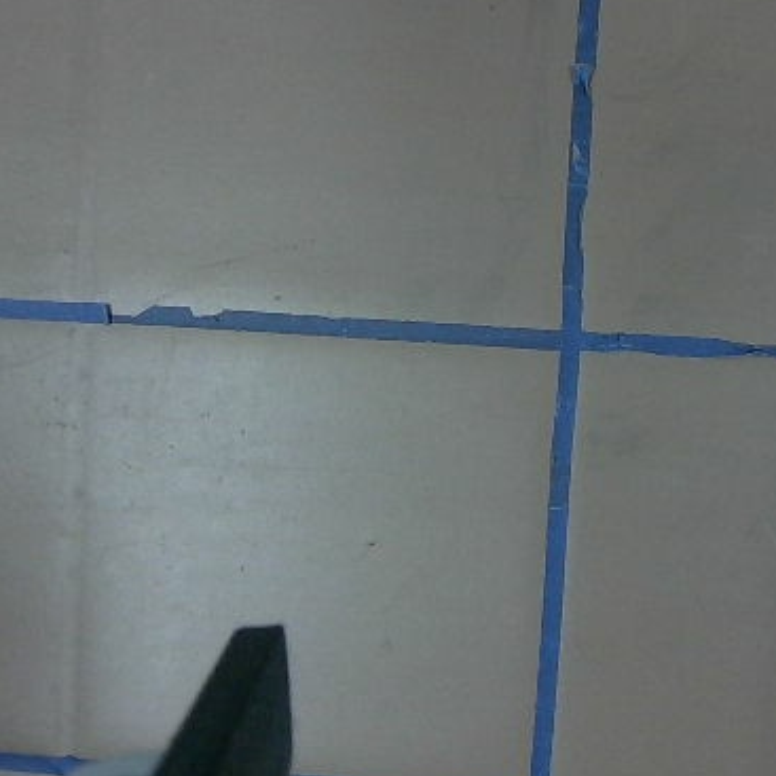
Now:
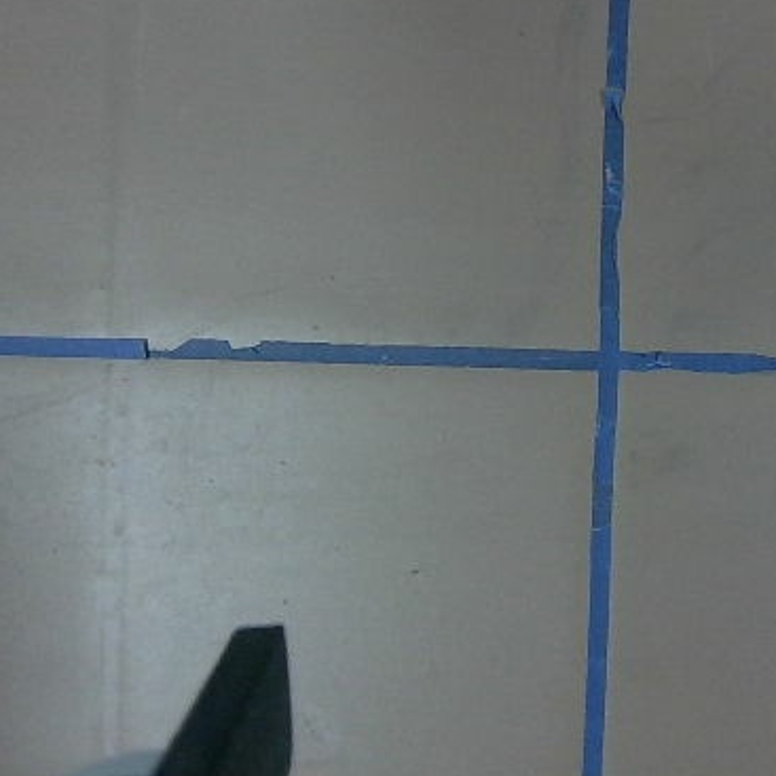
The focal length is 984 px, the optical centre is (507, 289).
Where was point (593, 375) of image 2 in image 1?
[555, 354]
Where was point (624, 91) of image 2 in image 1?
[594, 68]
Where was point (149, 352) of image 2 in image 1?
[111, 317]
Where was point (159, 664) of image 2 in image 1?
[117, 626]
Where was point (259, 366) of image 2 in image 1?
[220, 335]
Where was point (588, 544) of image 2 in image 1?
[545, 523]
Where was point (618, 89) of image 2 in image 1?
[587, 66]
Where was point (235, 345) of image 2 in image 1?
[198, 313]
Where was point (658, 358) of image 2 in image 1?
[620, 339]
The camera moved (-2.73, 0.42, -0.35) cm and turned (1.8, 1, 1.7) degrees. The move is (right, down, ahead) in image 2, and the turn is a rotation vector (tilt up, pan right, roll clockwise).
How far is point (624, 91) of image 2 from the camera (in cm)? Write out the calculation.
Match in image 1: (594, 68)
Lens distortion: small
Corrected for the turn = (594, 68) rotated by (-1.8, -1, -1.7) degrees = (570, 98)
Parallax in x = 570 - 624 = -54 px
Pixels from centre = 570 - 507 = 63 px
Depth = (focal length * move right - pixels from centre * move ahead) / parallax = (984 * (-2.73) - 63 * (-0.35)) / (-54) = (-2686.32 - (-22.05)) / (-54) = -2664.27 / (-54) = 49.3 cm
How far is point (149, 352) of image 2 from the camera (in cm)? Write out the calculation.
Match in image 1: (111, 317)
Lens distortion: small
Corrected for the turn = (111, 317) rotated by (-1.8, -1, -1.7) degrees = (92, 360)
Parallax in x = 92 - 149 = -57 px
Pixels from centre = 92 - 507 = -415 px
Depth = (focal length * move right - pixels from centre * move ahead) / parallax = (984 * (-2.73) - (-415) * (-0.35)) / (-57) = (-2686.32 - 145.25) / (-57) = -2831.57 / (-57) = 49.7 cm
